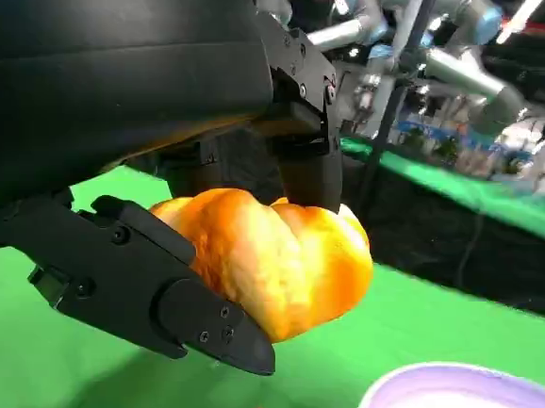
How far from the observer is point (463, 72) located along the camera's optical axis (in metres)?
1.243

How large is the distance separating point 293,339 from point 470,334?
17.3 cm

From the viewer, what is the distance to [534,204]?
76.4 centimetres

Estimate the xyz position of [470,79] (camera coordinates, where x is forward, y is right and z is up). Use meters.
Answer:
(1.251, 0.676, 0.426)

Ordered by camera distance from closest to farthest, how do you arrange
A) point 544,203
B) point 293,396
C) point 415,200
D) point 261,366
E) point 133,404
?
1. point 261,366
2. point 133,404
3. point 293,396
4. point 415,200
5. point 544,203

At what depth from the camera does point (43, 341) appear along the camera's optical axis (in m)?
0.179

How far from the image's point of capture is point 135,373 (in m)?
0.173

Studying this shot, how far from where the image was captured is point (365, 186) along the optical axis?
758 mm

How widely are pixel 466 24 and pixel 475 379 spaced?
166.0 centimetres

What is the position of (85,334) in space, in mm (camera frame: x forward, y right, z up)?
(191, -97, -68)

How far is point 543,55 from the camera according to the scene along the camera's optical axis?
487.9 centimetres

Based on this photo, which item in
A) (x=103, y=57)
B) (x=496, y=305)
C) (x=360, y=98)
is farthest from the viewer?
(x=360, y=98)

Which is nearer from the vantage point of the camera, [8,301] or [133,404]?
[133,404]

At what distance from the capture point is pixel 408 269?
0.767 meters

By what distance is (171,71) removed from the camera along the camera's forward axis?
0.221ft

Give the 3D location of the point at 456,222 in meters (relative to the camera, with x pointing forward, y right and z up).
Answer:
(0.727, 0.366, -0.038)

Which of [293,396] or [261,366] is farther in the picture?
[293,396]

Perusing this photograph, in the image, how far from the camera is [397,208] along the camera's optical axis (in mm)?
762

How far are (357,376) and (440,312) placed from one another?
0.547 ft

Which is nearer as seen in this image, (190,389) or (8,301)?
(190,389)

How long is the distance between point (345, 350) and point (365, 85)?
1.328 metres

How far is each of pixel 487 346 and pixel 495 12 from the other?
156.0 centimetres

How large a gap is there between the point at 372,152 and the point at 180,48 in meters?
0.711
